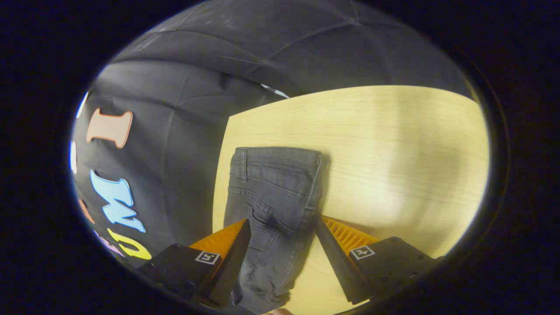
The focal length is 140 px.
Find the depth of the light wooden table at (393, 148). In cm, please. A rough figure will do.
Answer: about 9 cm
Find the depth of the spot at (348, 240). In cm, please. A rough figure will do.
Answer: about 8 cm
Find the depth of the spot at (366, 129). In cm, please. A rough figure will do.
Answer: about 11 cm
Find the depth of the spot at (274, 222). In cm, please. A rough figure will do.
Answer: about 16 cm
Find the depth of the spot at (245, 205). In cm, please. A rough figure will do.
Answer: about 20 cm
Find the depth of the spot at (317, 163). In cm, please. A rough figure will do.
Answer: about 14 cm
